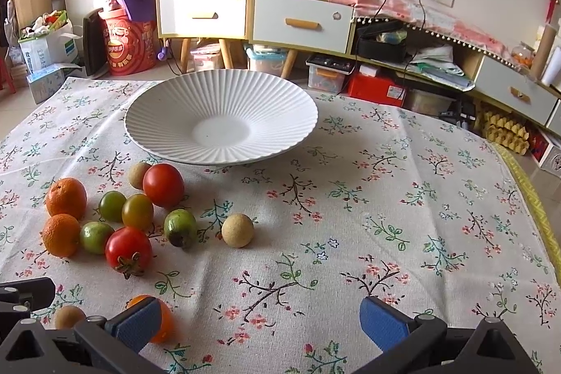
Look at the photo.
Set the gripper width for the tan round fruit at column 236, row 227: how wide is it?
2.5 cm.
Estimate the true distance between the small tan fruit at column 69, row 315 and the orange at column 60, row 233.
7.2 cm.
What is the depth value of the white ribbed plate?
35.2 cm.
Camera distance of the small tan fruit at column 69, row 315?
17.3 cm.
